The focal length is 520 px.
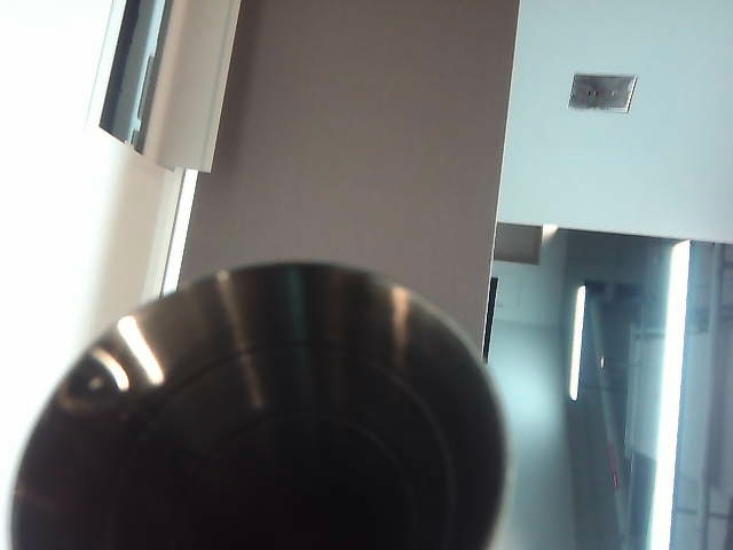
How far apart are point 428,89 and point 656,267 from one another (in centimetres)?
237.6

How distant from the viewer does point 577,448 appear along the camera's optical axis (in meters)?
2.50

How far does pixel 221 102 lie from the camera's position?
52.1 cm

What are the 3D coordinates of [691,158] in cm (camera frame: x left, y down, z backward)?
(-85.8, -30.9, -141.2)

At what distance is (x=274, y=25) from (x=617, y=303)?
93.81 inches

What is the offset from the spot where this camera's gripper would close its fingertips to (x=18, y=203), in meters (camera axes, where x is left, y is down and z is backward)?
(0.240, -0.086, -0.271)

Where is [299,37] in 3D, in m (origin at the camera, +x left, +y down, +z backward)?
(0.077, -0.247, -0.548)

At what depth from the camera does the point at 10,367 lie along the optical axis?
0.38m

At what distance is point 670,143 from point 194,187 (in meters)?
1.31

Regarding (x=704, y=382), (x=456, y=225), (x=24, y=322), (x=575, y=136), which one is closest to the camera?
(x=24, y=322)

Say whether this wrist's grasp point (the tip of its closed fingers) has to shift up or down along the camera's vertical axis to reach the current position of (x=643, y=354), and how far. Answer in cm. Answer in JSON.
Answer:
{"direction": "down", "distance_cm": 34.9}

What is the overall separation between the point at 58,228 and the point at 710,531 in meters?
2.88

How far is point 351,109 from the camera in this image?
532 millimetres

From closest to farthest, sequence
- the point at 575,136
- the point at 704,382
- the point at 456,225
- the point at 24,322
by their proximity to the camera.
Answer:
the point at 24,322
the point at 456,225
the point at 575,136
the point at 704,382

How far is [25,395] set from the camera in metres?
0.39

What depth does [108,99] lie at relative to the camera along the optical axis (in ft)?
1.45

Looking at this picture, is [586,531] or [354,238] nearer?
[354,238]

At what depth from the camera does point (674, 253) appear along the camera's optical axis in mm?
2497

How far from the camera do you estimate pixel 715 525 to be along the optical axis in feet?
7.67

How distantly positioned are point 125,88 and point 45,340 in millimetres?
225

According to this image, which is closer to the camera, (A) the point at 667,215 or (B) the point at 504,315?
(A) the point at 667,215

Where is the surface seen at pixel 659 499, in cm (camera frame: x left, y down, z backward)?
(-133.2, 105.1, -243.4)

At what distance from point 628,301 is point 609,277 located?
141 millimetres

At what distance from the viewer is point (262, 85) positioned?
1.790ft

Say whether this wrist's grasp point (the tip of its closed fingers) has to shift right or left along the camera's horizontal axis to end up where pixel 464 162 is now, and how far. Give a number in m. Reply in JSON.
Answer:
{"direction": "right", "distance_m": 0.098}

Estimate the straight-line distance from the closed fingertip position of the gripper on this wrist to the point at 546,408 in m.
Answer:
2.66

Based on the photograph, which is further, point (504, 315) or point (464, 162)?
point (504, 315)
